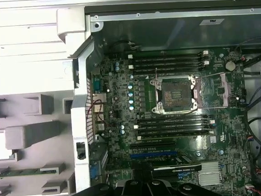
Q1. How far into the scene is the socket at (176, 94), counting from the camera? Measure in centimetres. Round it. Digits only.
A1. 36

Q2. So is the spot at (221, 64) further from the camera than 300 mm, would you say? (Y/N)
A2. Y

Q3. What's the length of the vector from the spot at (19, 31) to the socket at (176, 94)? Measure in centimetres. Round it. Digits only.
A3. 36

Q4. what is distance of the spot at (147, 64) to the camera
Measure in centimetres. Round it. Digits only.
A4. 36

